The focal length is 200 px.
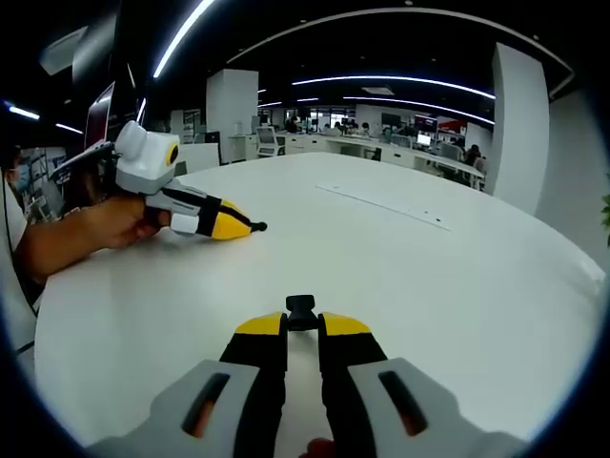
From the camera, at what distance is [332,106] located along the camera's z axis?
5032 mm

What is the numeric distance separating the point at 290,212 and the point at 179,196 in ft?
0.599

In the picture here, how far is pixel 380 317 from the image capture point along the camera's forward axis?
5.93 inches

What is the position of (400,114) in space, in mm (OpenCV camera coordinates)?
(2703, -3243, 4527)

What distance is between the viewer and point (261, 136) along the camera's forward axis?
10.530ft

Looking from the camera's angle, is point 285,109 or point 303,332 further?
point 285,109

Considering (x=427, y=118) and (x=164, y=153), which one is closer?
(x=164, y=153)

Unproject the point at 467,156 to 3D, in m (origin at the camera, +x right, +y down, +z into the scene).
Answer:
(3.229, -1.436, 2.829)

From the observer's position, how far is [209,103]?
13.357 ft

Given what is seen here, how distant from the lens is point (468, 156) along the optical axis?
9.244 feet

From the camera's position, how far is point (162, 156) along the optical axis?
0.156m

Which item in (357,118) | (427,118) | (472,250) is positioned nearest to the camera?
(472,250)

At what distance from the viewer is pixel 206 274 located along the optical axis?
18.7 centimetres

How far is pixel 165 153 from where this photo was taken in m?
0.159

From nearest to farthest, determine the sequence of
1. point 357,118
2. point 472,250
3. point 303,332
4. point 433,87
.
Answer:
point 303,332 → point 472,250 → point 433,87 → point 357,118

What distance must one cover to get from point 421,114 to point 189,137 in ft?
21.624

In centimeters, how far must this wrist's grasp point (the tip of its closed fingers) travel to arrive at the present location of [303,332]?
2.7

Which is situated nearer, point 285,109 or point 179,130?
point 179,130

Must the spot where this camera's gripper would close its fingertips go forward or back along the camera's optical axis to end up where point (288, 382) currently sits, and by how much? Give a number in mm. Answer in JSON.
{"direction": "back", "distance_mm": 28}

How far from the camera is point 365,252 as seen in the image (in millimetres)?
241

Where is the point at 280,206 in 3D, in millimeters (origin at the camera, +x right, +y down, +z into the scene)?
(-43, -41, 360)

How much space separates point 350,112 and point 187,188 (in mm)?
5951

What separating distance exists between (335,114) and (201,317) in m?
6.092

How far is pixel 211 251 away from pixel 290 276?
0.344 feet

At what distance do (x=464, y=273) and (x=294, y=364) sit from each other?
234 millimetres

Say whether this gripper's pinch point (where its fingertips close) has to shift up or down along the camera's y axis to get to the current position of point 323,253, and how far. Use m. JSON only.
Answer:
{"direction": "up", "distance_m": 0.027}

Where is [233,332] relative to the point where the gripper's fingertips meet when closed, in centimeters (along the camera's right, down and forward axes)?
(-6.5, 2.2, 0.3)
